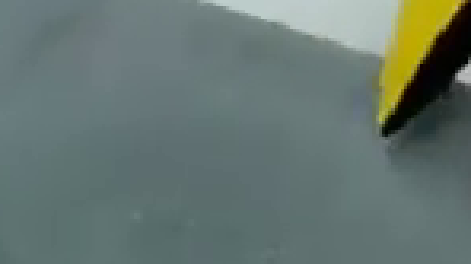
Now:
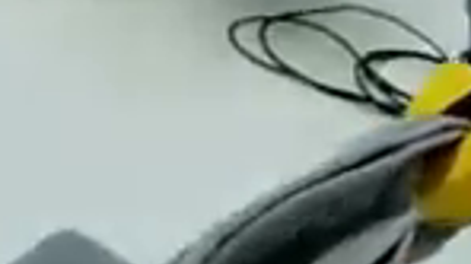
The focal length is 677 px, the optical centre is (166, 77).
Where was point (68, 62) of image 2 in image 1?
out of view
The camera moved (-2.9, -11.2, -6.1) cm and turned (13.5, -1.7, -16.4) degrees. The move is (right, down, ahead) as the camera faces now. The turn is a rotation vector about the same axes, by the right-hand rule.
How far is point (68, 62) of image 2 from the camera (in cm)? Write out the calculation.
Match in image 1: out of view, so can't triangulate
Depth by eye: about 58.8 cm
